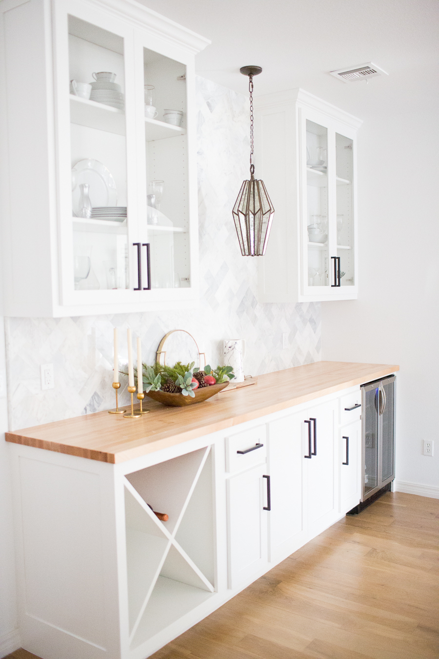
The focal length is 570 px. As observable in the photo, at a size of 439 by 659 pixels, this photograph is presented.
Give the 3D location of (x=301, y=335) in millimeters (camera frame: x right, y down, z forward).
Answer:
(604, 42, 4207)

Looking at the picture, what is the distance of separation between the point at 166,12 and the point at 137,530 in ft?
7.12

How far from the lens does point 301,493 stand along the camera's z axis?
2.95 meters

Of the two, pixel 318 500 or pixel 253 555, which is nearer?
pixel 253 555

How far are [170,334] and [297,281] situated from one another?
970mm

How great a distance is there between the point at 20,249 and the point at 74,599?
1.29m

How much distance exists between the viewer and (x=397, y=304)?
404cm

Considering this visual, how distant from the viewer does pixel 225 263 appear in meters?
3.42

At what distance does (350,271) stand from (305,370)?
801mm

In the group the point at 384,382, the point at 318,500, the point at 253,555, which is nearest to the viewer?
the point at 253,555

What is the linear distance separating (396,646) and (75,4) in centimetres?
272

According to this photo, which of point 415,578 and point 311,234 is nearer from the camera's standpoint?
point 415,578

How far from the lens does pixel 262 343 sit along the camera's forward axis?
12.4 feet

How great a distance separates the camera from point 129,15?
2.26 metres

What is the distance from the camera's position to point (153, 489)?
2.40 meters

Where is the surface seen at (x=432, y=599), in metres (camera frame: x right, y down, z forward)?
(0.97, 1.23, 2.59)

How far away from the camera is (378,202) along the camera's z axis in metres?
4.08

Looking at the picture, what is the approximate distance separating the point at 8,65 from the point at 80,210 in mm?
597

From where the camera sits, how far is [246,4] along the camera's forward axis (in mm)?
2311

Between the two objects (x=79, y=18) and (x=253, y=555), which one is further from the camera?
(x=253, y=555)

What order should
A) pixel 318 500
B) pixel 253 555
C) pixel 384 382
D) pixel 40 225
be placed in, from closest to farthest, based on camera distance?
pixel 40 225 < pixel 253 555 < pixel 318 500 < pixel 384 382

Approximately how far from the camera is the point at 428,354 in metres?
3.91

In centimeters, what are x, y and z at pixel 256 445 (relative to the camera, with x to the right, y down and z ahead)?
(17, 53, 259)
